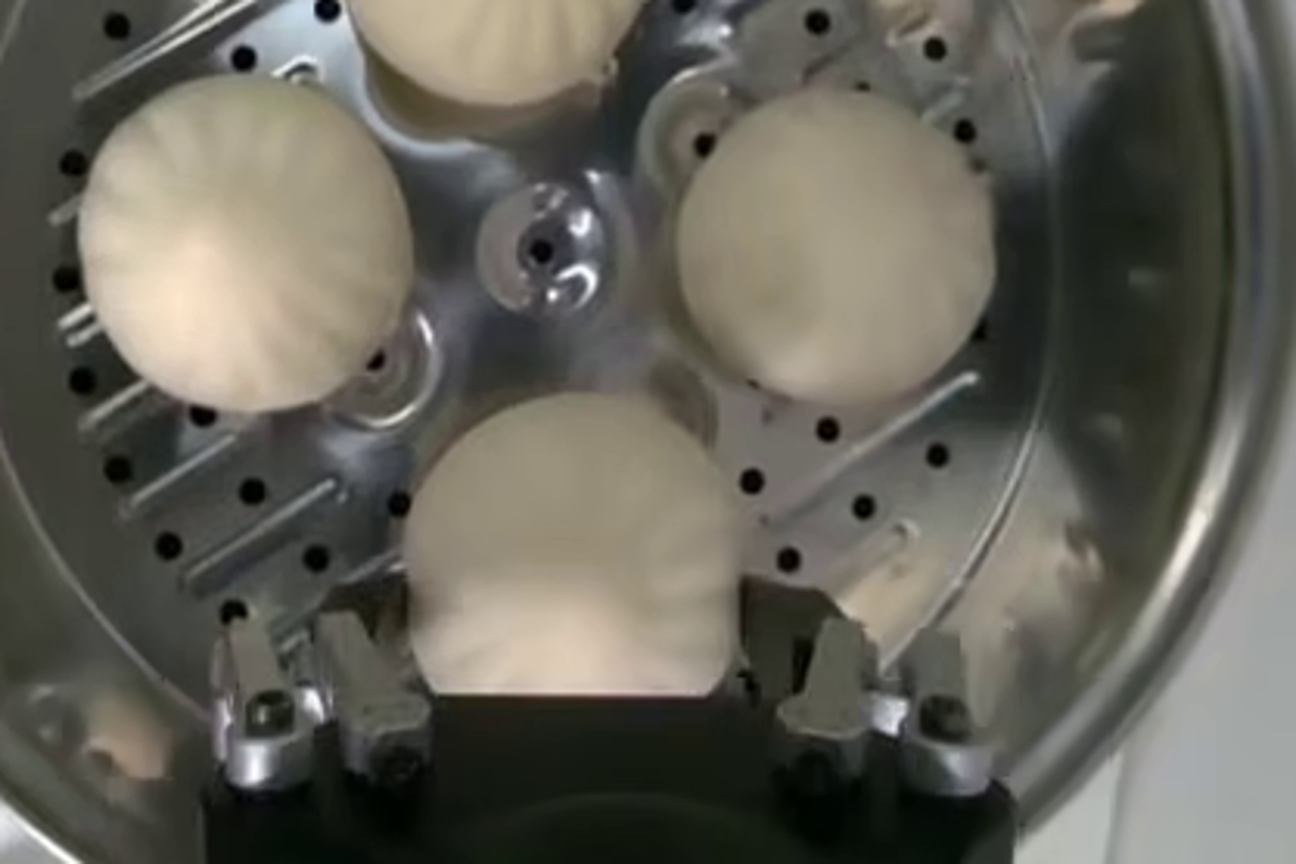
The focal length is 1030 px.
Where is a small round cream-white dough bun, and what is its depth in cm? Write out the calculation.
Location: (247, 253)
Edge pixels: (79, 245), (411, 245)
Size in pixels = 411 - 79 = 332 px
Real size ~ 7.3 cm
Depth = focal length * real size / size in pixels = 1030 * 7.3 / 332 = 22.6 cm
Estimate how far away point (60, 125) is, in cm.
25.1
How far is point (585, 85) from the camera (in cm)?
26.7
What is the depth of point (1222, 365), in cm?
21.7
